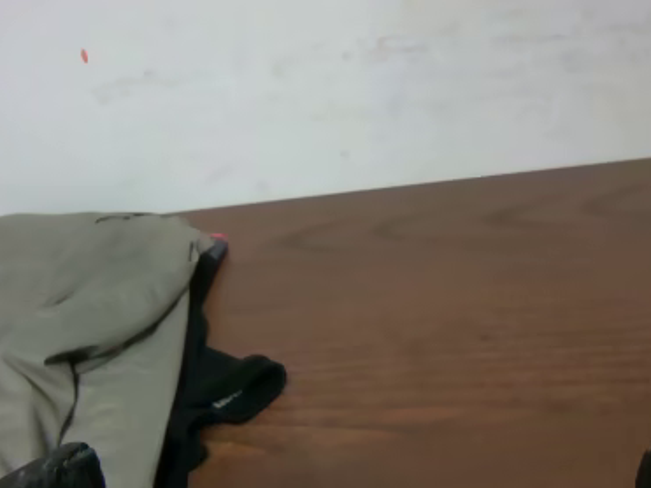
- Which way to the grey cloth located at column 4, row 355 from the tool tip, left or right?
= left
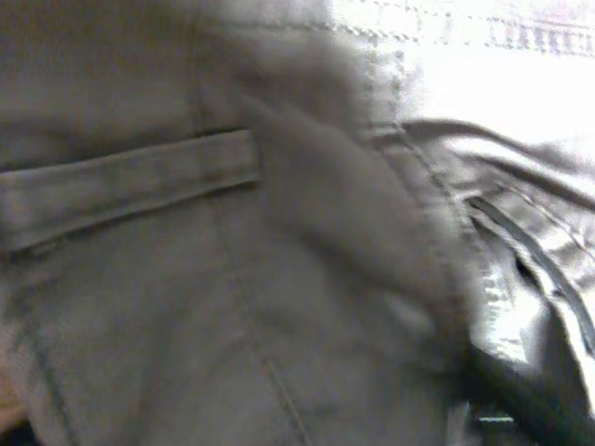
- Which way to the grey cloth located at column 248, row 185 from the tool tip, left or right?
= left
